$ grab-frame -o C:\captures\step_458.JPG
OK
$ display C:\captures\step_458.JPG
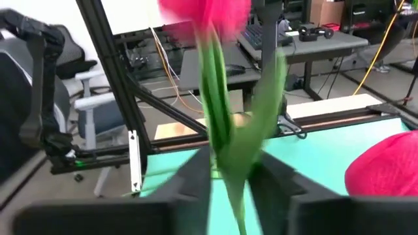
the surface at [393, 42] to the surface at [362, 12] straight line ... 3.8 feet
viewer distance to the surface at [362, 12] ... 6.0 feet
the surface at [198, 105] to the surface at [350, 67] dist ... 7.5 feet
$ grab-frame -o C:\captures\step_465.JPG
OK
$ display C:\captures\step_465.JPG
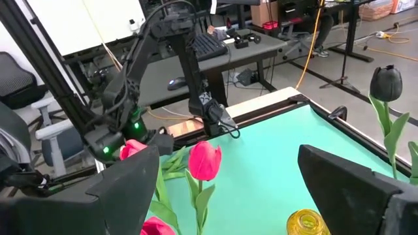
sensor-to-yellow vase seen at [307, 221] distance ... 1.2 feet
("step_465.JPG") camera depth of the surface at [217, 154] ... 0.8 feet
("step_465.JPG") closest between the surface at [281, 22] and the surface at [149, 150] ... The surface at [149, 150]
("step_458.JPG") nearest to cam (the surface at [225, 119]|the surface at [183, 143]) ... The surface at [225, 119]
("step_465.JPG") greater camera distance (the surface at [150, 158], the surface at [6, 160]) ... The surface at [6, 160]
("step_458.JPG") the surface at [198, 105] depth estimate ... 8.3 feet
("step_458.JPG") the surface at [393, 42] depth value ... 8.4 feet
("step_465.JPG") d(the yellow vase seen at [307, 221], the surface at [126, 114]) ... 1.3 feet
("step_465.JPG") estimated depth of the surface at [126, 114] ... 1.5 feet
